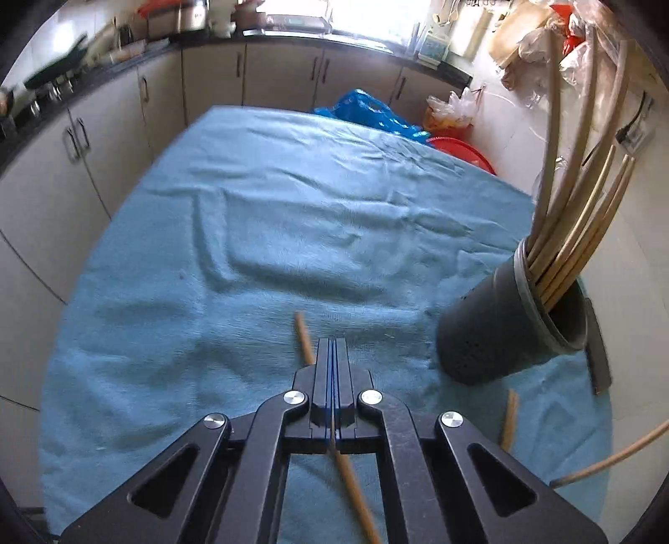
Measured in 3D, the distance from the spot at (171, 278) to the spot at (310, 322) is 0.11 meters.
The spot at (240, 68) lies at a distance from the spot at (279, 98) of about 0.27 meters.
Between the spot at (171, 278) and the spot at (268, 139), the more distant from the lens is the spot at (268, 139).
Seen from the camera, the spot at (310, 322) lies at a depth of 0.18 meters.
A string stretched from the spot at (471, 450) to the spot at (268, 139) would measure 0.35 meters.
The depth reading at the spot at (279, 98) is 1.04 meters.
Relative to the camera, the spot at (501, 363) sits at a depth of 0.13 meters.
